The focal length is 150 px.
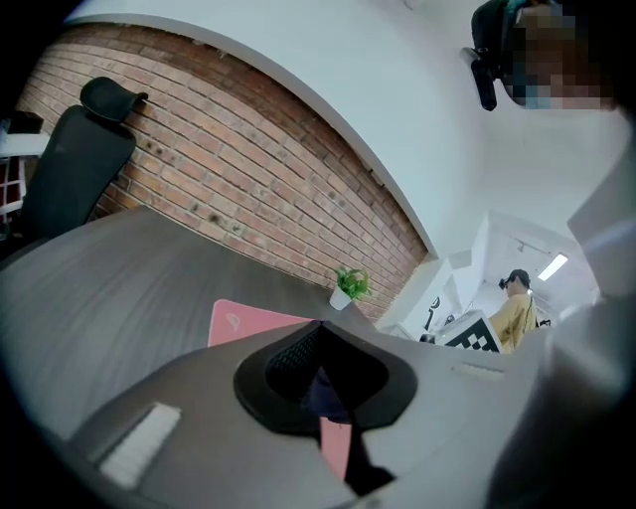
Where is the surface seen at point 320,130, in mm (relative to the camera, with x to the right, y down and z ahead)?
(4, -519, 547)

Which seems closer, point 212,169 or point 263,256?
point 212,169

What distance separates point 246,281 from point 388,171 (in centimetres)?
73.1

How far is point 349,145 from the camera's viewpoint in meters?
0.620

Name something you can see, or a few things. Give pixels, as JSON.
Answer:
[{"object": "black office chair", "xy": [79, 160]}]

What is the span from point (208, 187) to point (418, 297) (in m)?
1.612

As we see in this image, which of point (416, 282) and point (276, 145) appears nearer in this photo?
point (276, 145)

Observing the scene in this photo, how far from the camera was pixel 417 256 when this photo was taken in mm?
1204

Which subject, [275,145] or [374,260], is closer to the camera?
[275,145]

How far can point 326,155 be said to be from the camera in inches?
23.74

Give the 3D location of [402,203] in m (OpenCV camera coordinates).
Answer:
(0.477, -0.269, 0.772)

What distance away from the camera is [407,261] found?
1.159 meters

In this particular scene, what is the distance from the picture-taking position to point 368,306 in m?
1.152

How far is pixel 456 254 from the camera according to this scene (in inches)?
41.64

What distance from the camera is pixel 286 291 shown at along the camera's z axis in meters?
0.572

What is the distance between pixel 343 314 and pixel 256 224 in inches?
22.59

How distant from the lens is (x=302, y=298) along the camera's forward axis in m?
0.599

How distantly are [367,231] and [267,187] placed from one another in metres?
0.585
